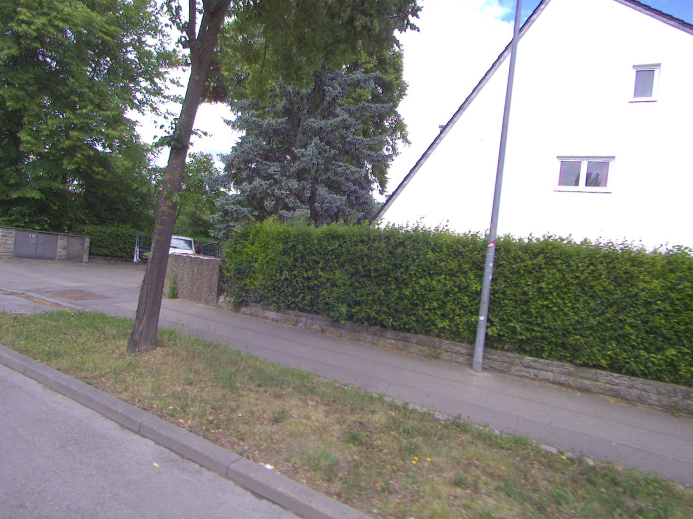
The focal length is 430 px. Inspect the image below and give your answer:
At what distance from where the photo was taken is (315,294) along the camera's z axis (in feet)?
28.1

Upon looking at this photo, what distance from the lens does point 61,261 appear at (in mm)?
17921

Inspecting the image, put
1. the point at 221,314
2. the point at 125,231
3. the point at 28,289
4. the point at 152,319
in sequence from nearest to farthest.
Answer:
the point at 152,319 < the point at 221,314 < the point at 28,289 < the point at 125,231

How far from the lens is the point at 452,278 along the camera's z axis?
23.8 ft

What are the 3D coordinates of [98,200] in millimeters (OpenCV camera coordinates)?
(-11820, -2697, 20320)

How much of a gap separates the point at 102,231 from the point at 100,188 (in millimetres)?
2245

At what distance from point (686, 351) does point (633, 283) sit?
1.02m

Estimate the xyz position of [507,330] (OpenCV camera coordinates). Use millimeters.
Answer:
(2507, 1064, 6642)

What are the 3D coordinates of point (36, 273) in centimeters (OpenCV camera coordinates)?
(-994, 44, 1357)

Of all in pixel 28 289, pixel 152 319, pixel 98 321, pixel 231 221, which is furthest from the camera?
pixel 231 221

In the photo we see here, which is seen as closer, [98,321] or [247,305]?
[98,321]

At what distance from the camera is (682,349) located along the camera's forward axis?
555cm

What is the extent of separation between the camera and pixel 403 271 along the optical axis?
7.60 metres

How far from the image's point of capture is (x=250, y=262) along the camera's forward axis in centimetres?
958

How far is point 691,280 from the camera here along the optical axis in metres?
5.69

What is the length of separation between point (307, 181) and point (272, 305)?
8.48 meters

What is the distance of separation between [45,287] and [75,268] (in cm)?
588

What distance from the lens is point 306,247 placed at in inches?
349

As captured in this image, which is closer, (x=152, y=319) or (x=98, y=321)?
(x=152, y=319)

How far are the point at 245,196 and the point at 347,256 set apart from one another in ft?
30.7

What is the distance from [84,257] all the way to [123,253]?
7.41ft

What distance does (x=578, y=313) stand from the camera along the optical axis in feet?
20.4
